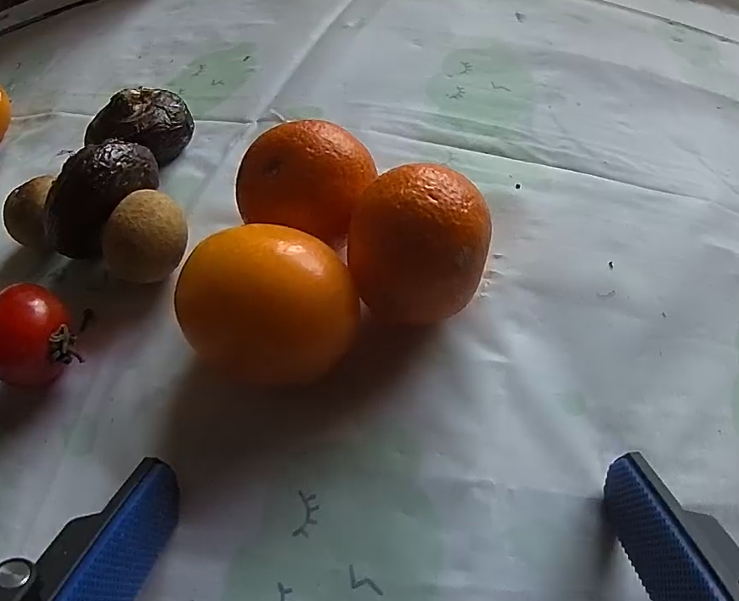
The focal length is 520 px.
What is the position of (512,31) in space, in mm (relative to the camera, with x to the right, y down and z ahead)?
(72, -140, 238)

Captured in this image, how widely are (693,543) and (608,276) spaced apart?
0.090m

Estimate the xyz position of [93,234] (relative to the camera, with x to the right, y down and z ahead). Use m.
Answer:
(-0.082, -0.020, 0.138)

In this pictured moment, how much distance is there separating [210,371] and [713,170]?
0.650ft

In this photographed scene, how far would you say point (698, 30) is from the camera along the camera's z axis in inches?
10.14

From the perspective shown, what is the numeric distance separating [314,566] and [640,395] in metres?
0.090

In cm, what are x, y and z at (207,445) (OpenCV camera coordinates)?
(-4.0, 3.5, 12.0)

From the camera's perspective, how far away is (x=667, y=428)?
115mm

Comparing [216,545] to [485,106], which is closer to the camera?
[216,545]

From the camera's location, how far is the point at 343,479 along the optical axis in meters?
0.113

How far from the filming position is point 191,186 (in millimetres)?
174

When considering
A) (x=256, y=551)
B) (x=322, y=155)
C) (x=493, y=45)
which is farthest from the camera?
(x=493, y=45)

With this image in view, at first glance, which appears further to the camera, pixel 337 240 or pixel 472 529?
pixel 337 240

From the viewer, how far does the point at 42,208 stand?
0.149m

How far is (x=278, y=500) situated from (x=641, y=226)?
0.138m

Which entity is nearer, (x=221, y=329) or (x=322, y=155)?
(x=221, y=329)

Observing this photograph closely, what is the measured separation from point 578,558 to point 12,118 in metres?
0.310

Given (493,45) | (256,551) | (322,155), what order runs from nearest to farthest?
1. (256,551)
2. (322,155)
3. (493,45)

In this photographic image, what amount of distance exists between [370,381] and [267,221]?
0.049 meters

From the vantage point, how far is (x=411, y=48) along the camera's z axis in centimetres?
22.5

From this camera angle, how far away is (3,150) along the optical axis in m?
0.203

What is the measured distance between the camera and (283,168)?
130mm

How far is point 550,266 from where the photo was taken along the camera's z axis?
14.6 centimetres
